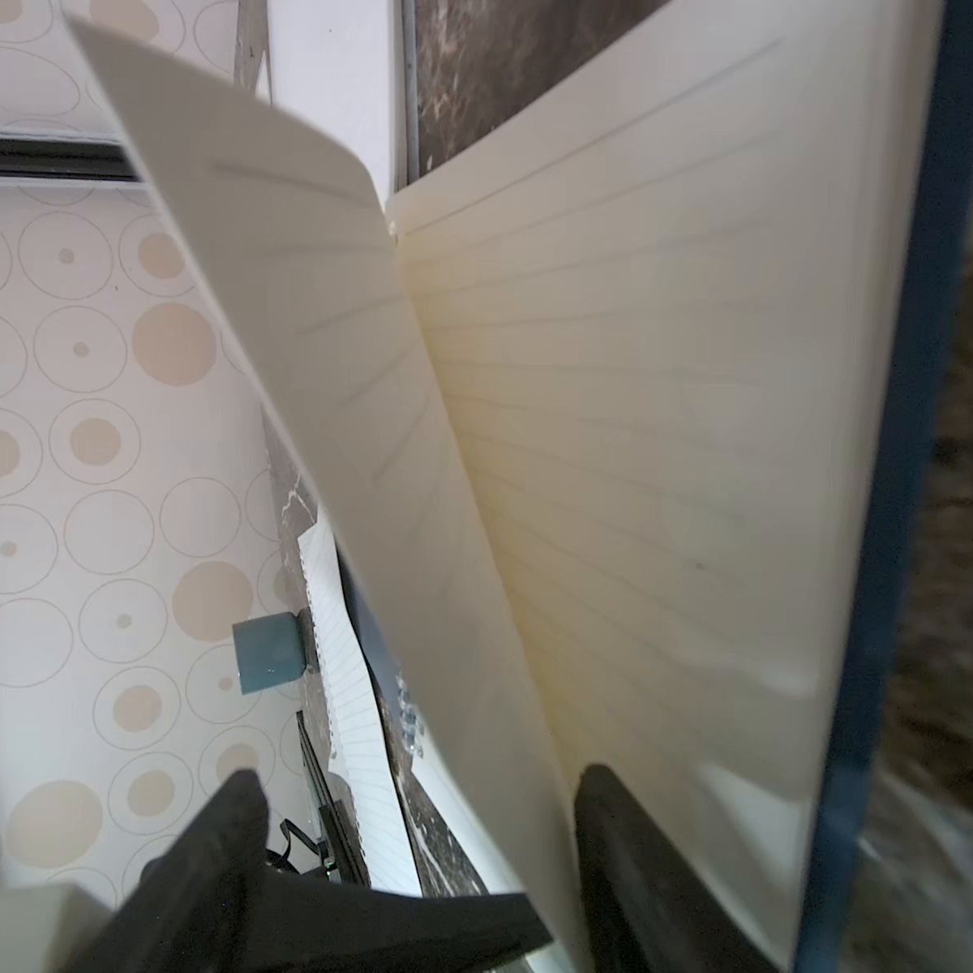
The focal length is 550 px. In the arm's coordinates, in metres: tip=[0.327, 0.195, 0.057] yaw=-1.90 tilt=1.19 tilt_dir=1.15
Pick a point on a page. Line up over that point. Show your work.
Page: at (696, 515)
Spot straight below the gripper: (422, 794)
Error right in the picture ≈ 0.007 m
Error up in the picture ≈ 0.046 m
Picture right, in the arm's axes = (cos(yaw), sin(yaw)) = (cos(-1.90), sin(-1.90)) = (-0.323, -0.946)
Picture up, in the arm's axes = (-sin(yaw), cos(yaw)) = (0.946, -0.323)
Move = error right × picture right + error up × picture up = 0.007 × (-0.323, -0.946) + 0.046 × (0.946, -0.323) = (0.041, -0.021) m
Goal = tip + move = (0.327, 0.195) + (0.041, -0.021) = (0.368, 0.174) m
Distance to move = √(0.041² + (-0.021)²) = 0.046 m
Lined up already (within 0.02 m)? 0.046 ≥ 0.02, so no
